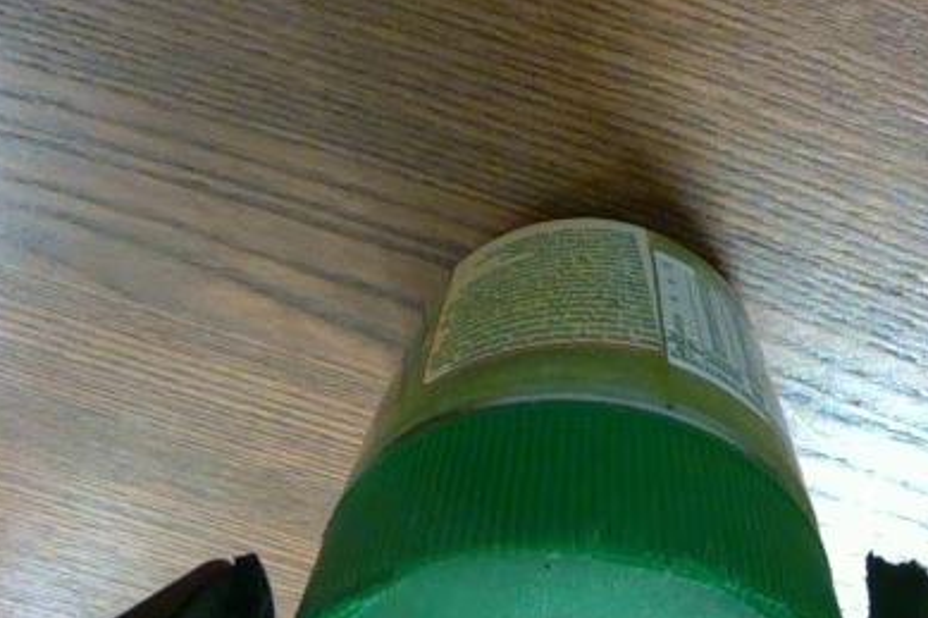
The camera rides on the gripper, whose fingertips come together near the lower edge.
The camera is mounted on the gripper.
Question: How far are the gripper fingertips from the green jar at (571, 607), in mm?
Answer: It's 22 millimeters.

